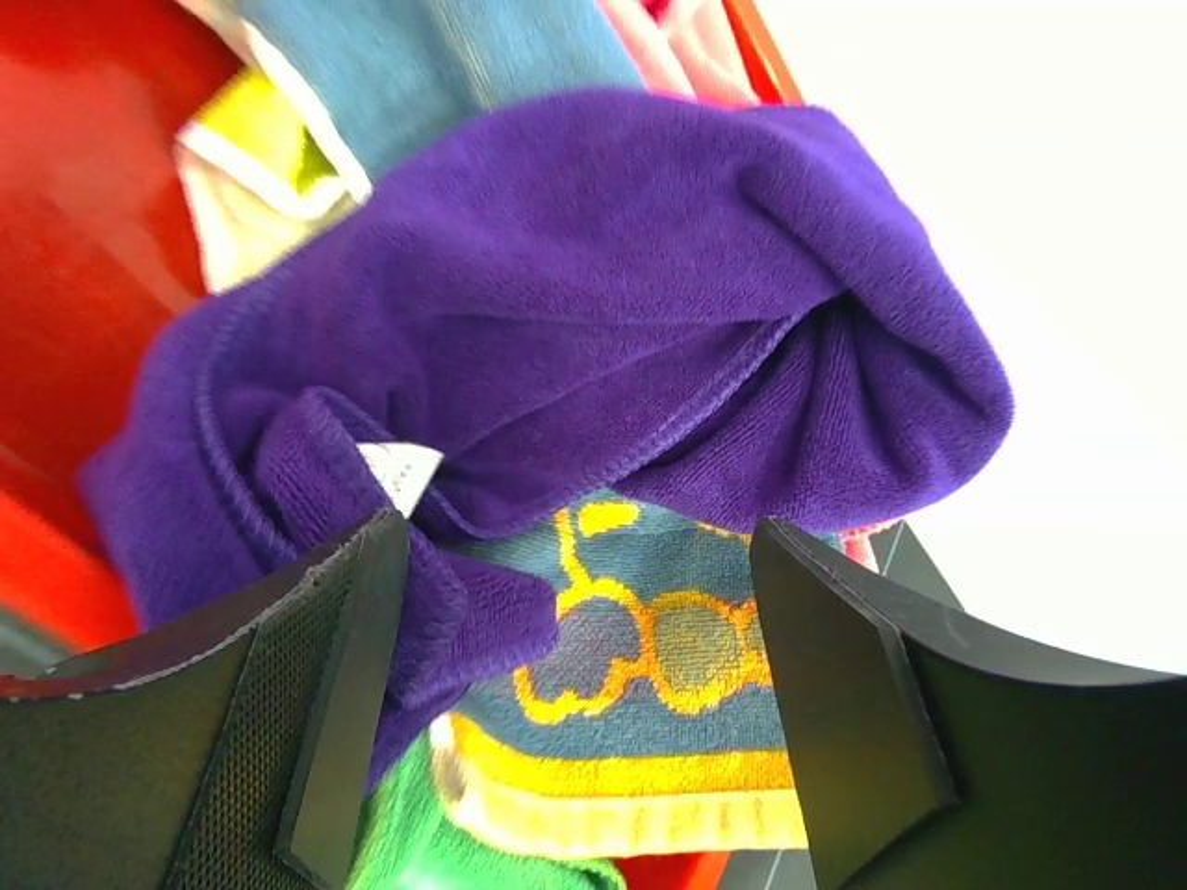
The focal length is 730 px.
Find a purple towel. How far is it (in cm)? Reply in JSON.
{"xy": [677, 305], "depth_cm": 19.1}
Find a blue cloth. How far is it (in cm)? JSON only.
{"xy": [405, 69], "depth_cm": 20.0}
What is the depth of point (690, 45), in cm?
25.5
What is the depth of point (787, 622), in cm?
12.5
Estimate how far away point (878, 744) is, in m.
0.09
